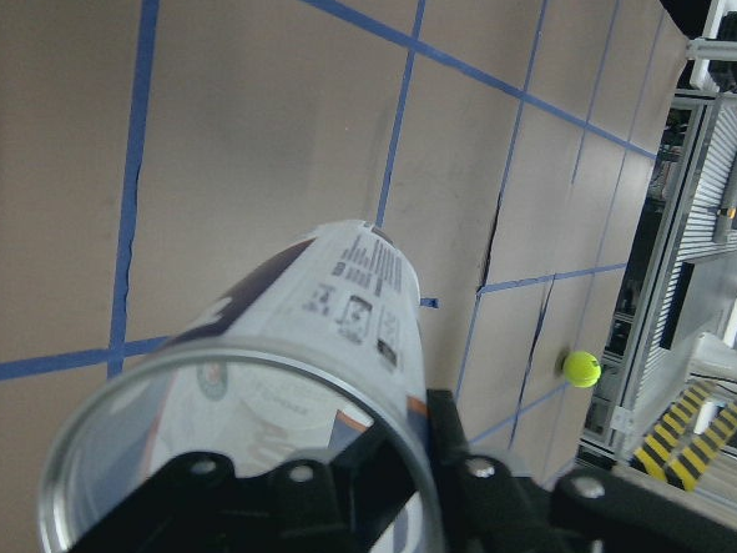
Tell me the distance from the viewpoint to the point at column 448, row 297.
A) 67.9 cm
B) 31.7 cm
A
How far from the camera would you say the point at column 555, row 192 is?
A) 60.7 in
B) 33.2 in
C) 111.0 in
B
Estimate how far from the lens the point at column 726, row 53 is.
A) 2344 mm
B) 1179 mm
B
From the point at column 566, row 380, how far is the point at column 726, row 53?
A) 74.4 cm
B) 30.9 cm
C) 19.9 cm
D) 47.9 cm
A
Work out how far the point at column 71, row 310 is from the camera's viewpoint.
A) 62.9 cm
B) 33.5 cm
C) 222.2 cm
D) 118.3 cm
B
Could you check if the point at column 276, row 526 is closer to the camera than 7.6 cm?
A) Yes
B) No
B
